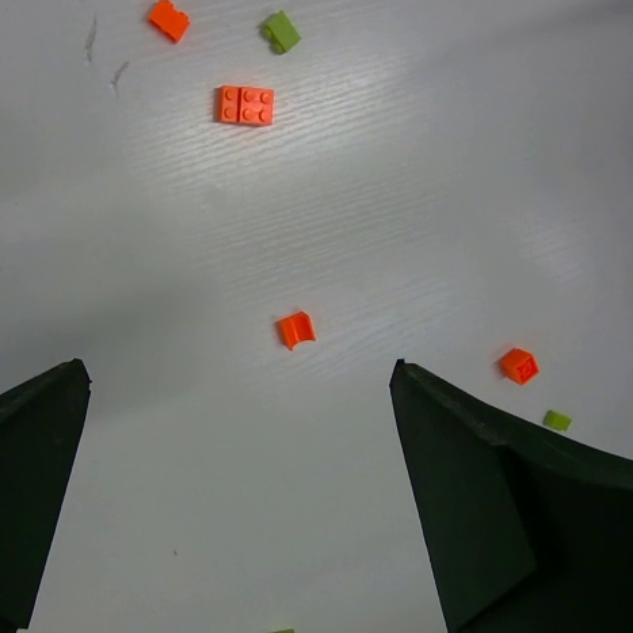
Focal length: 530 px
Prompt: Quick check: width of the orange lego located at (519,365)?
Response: approx. 2.0 centimetres

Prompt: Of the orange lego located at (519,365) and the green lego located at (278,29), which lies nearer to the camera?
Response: the green lego

